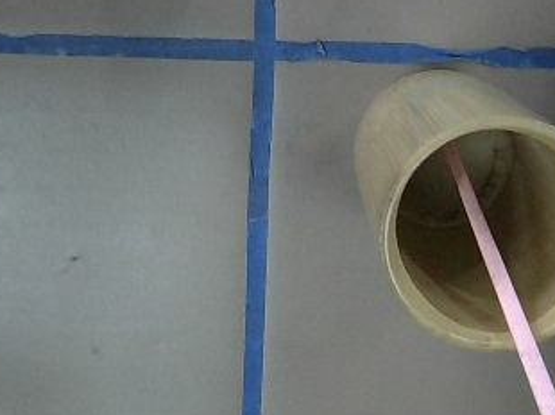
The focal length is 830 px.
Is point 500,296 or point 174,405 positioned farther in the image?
point 174,405

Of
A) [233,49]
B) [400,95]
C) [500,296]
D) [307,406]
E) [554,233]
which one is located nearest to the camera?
[500,296]

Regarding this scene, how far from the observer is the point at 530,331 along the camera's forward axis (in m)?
0.29

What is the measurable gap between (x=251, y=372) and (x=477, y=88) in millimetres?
193

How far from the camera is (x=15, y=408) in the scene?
17.68 inches

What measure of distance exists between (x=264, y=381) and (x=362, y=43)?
0.18 meters

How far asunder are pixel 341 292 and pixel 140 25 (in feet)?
0.54

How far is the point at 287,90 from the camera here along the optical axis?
0.39 metres

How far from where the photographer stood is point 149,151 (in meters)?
0.41

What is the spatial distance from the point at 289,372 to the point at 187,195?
0.11 m

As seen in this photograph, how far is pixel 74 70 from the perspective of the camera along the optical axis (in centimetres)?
39.4

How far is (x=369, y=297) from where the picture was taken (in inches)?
16.69

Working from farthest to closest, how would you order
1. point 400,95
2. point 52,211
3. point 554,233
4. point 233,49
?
point 52,211 → point 233,49 → point 400,95 → point 554,233

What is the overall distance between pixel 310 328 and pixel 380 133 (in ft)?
0.44

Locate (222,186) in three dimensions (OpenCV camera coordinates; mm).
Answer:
(-27, -10, 409)

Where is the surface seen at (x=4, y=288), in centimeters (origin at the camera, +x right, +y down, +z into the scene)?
(-14.1, 4.2, 42.9)

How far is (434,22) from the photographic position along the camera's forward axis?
0.38m

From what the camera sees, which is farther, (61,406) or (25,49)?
(61,406)

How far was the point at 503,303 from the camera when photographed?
29.7 centimetres

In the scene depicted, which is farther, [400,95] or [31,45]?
[31,45]

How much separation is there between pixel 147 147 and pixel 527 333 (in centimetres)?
20.4

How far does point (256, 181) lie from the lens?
1.338 ft

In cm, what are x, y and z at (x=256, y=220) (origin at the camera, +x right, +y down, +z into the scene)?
(-1.0, 0.7, 41.4)
